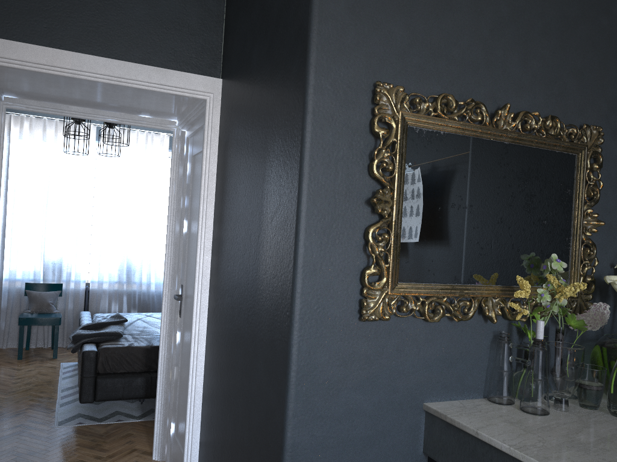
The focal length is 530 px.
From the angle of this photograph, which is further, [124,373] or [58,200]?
[58,200]

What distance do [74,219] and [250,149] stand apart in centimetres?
515

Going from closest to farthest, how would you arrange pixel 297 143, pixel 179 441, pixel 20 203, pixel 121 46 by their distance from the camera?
pixel 297 143 → pixel 121 46 → pixel 179 441 → pixel 20 203

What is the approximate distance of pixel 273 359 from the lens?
176cm

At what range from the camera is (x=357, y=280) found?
1720mm

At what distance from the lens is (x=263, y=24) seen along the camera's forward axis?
2.08 meters

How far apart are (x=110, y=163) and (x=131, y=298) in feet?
5.71

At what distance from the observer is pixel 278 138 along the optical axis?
1.84 m

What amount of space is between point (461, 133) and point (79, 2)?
180 cm

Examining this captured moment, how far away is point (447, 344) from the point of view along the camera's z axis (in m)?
1.87

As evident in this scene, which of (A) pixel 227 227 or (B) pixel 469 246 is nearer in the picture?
(B) pixel 469 246

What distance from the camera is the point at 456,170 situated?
184cm

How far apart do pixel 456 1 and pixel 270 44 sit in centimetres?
68

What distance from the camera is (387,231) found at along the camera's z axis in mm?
1761

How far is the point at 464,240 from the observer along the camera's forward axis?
186 cm

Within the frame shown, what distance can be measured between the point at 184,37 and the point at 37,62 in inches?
26.4

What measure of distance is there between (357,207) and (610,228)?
1.18 meters

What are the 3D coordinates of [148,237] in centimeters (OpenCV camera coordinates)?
(-206, -3, 689)

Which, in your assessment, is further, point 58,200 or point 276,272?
point 58,200

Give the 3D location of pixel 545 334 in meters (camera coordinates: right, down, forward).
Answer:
(0.91, 0.36, 2.06)

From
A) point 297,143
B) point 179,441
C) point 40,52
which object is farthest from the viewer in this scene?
point 179,441

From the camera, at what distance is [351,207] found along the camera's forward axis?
1.71 meters

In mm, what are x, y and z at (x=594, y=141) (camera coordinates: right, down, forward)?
(1116, -383, 2085)
